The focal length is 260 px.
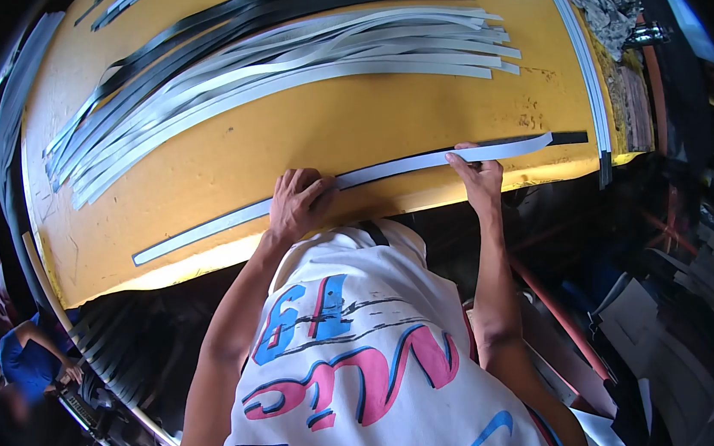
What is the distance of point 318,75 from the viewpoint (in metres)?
0.416

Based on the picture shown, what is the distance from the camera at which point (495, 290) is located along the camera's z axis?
1.233 ft

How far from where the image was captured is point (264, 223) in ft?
1.564

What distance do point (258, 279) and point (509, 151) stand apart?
45.7cm

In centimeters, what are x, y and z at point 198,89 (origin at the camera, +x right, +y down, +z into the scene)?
(-29.8, -25.9, 38.6)

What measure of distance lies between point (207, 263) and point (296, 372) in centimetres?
40.4

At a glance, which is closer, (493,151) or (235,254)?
(493,151)

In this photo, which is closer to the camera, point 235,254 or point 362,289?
point 362,289

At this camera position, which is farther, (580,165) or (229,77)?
(580,165)

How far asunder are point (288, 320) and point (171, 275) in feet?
1.403

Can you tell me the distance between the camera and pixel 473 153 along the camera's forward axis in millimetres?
398

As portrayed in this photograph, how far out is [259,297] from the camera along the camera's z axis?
1.276 ft

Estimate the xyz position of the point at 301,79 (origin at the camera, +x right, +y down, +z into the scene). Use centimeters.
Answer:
(-9.9, -26.0, 41.6)

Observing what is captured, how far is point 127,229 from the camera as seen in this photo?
17.82 inches

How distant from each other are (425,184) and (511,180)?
23.1 cm

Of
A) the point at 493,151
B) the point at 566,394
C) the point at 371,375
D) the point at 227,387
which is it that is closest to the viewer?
the point at 371,375

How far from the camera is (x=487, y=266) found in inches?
15.69

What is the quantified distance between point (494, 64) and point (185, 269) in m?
0.809

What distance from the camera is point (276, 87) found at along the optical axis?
1.364 feet

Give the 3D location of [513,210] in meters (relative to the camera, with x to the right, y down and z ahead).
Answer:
(0.895, -0.088, 1.321)

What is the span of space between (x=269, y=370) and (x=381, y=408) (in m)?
0.127

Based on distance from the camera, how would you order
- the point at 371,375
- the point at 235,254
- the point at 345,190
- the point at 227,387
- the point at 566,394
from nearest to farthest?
the point at 371,375
the point at 227,387
the point at 345,190
the point at 235,254
the point at 566,394

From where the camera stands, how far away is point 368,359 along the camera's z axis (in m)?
0.214
